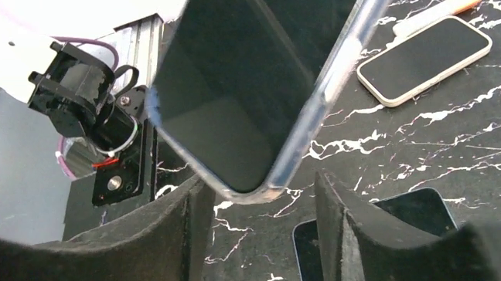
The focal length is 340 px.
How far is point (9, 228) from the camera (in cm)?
45.4
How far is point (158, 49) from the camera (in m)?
0.593
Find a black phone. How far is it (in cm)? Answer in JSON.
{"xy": [418, 208], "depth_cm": 31.3}
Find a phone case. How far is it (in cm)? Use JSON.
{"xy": [388, 102], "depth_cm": 38.5}
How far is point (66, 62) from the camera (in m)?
0.373
